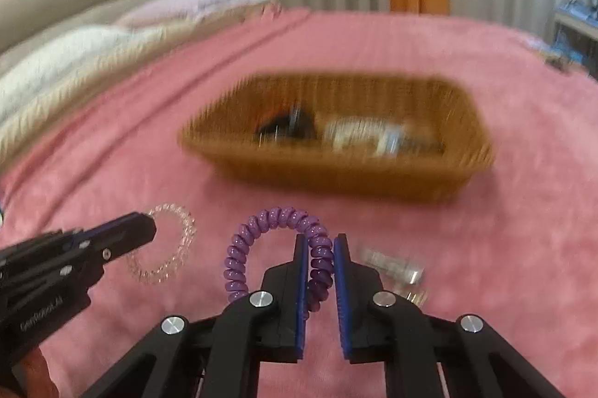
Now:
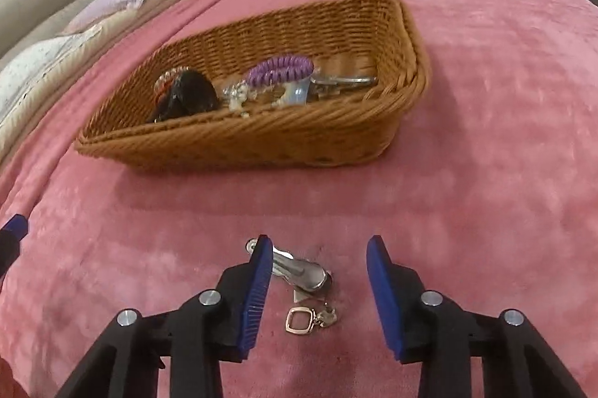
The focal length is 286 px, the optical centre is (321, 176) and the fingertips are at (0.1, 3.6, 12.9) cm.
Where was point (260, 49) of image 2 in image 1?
[345, 100]
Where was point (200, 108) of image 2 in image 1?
[304, 136]
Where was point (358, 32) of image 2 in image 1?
[427, 105]
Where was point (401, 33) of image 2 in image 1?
[470, 119]
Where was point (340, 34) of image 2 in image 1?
[412, 103]
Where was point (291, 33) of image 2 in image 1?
[374, 95]
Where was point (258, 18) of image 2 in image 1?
[348, 77]
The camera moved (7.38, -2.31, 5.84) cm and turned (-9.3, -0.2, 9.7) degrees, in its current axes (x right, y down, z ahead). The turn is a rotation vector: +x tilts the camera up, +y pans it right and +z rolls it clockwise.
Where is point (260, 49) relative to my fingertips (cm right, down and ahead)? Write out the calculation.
Match in image 1: (345, 100)
Lens distortion: too large to triangulate
Depth by eye ≈ 27.2 cm
Right of the camera ≈ -6.3 cm
Down from the camera ≈ -13.2 cm
Offset = (right, down, depth) - fingertips = (-6.3, -13.2, 27.2) - (0.1, 3.6, 12.9) = (-6.4, -16.8, 14.3) cm
Is that point where the fingertips would close? no
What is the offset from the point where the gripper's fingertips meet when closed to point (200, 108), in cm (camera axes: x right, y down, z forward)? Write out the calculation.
Match in image 1: (304, 136)
Lens distortion: too large to triangulate
Depth by eye ≈ 20.5 cm
Right of the camera ≈ -9.5 cm
Down from the camera ≈ -5.3 cm
Offset = (right, down, depth) - fingertips = (-9.5, -5.3, 20.5) - (0.1, 3.6, 12.9) = (-9.6, -8.9, 7.6) cm
Is that point where the fingertips would close? no
